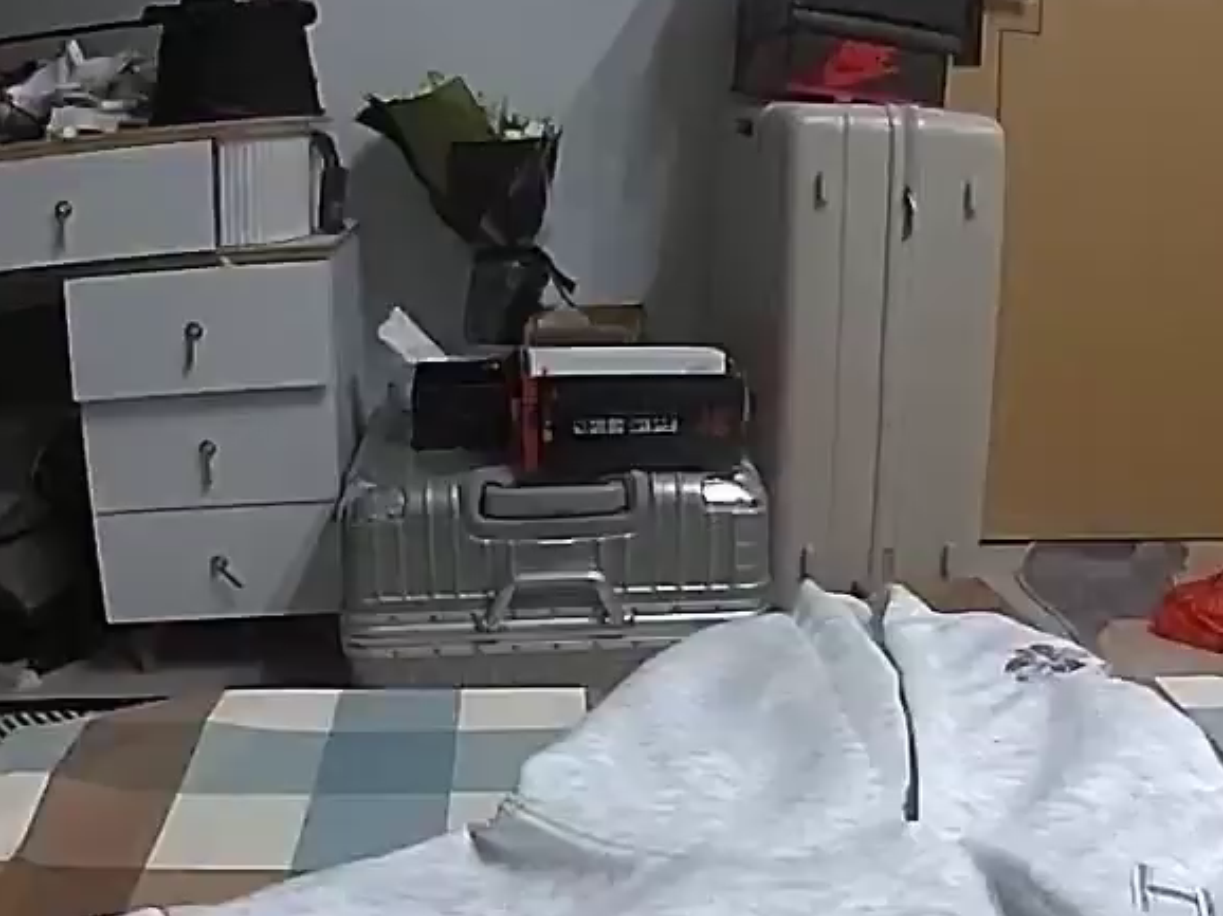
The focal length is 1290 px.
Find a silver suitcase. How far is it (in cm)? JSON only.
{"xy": [483, 574], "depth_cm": 125.4}
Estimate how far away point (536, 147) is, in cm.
150.8
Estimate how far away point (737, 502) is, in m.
1.267
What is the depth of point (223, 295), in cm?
131.9
